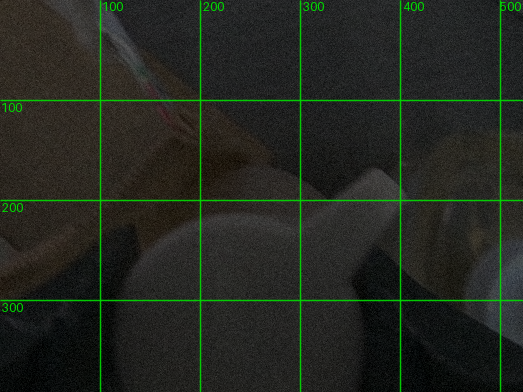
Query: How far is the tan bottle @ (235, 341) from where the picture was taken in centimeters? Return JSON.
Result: {"answer_cm": 11.2}
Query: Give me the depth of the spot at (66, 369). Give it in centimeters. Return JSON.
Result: {"answer_cm": 9.0}
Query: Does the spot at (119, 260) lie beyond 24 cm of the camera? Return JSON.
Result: {"answer": false}
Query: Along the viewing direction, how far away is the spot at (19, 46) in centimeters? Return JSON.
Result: {"answer_cm": 33.0}
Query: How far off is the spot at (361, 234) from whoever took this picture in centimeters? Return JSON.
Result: {"answer_cm": 11.6}
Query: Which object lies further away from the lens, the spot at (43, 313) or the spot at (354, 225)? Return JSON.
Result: {"answer": "spot at (354, 225)"}
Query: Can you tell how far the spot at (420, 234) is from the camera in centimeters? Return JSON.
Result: {"answer_cm": 17.8}
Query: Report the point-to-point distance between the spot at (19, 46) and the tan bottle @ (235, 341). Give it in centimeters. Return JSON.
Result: {"answer_cm": 27.6}
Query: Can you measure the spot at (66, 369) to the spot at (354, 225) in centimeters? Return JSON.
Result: {"answer_cm": 5.7}
